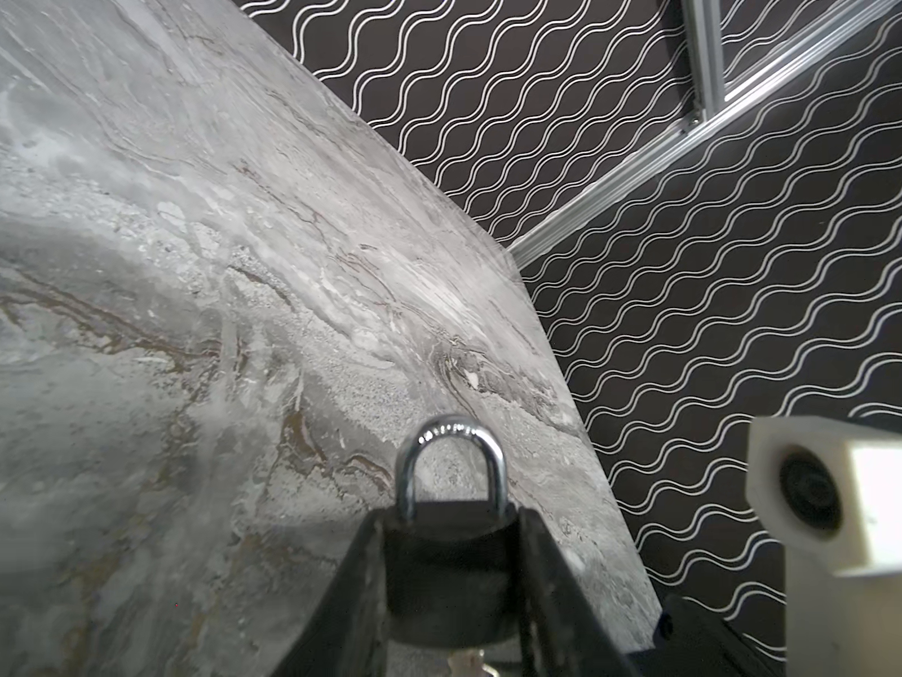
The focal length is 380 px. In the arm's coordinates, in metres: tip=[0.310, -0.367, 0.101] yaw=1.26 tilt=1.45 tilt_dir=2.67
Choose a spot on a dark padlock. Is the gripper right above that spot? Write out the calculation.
Dark padlock: at (447, 580)
Going straight down, the gripper lands at: (454, 535)
Error right in the picture ~ -0.006 m
Error up in the picture ~ -0.011 m
Picture right, in the arm's axes = (cos(yaw), sin(yaw)) = (cos(1.26), sin(1.26)) = (0.306, 0.952)
Picture up, in the arm's axes = (-sin(yaw), cos(yaw)) = (-0.952, 0.306)
Move = error right * picture right + error up * picture up = -0.006 * (0.306, 0.952) + (-0.011) * (-0.952, 0.306) = (0.009, -0.009) m
Target = tip + move = (0.310, -0.367) + (0.009, -0.009) = (0.319, -0.376) m
Distance to move = sqrt(0.009**2 + (-0.009)**2) = 0.013 m
Lined up (within 0.02 m)? 0.013 < 0.02, so yes
